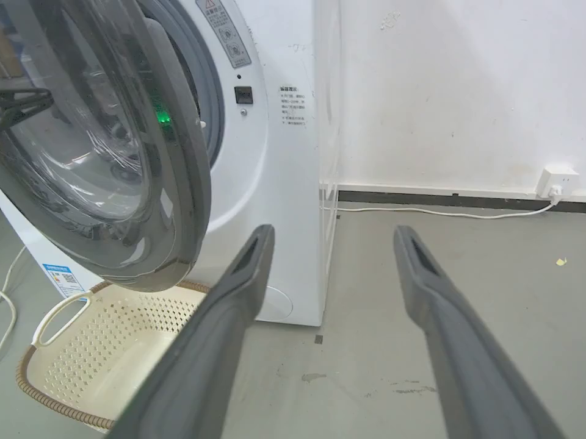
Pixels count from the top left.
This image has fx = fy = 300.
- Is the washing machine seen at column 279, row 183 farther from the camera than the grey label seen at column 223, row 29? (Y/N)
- Y
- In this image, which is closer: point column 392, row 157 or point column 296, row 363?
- point column 296, row 363
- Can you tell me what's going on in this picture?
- A gripper's two grey fingers reach into a view of a white front-loading machine with its round door open, with a cream basket on the grey floor beneath it.
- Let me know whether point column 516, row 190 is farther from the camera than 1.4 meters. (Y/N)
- N
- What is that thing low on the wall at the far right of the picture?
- A white power socket
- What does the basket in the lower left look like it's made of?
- It looks like it's made of cream-coloured plastic with a brown woven-looking rim.
